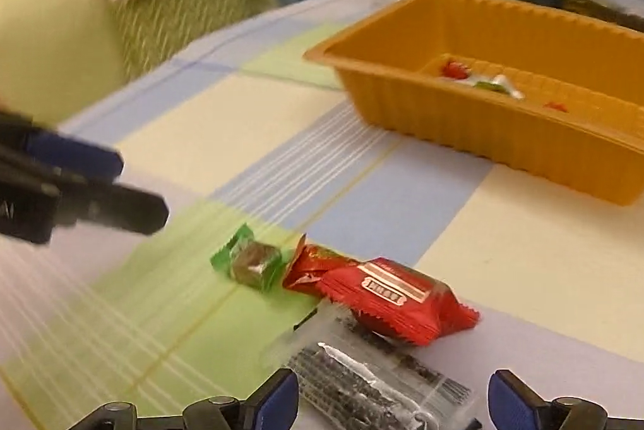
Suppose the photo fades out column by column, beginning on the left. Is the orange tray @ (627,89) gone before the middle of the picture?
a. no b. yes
a. no
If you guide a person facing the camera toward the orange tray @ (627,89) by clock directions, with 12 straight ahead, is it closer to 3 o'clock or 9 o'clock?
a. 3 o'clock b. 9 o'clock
b. 9 o'clock
